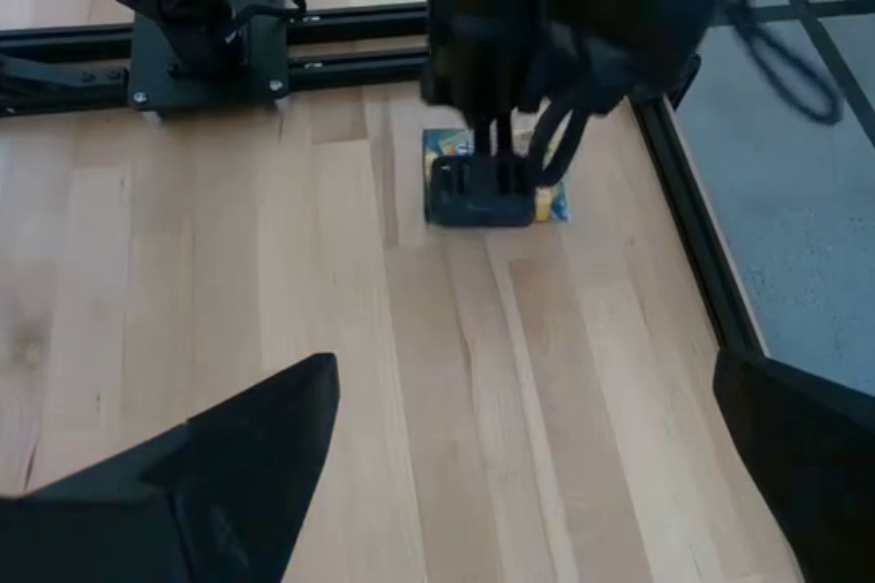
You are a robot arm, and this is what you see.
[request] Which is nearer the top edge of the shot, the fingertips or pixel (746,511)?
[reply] The fingertips are closer to the top edge than pixel (746,511).
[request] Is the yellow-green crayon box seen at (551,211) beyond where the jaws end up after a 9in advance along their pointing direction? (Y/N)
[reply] Y
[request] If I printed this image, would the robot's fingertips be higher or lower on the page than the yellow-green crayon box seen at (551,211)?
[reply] In the image, the robot's fingertips appear lower than the yellow-green crayon box seen at (551,211).
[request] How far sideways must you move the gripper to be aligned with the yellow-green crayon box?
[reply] Close to 2in right.
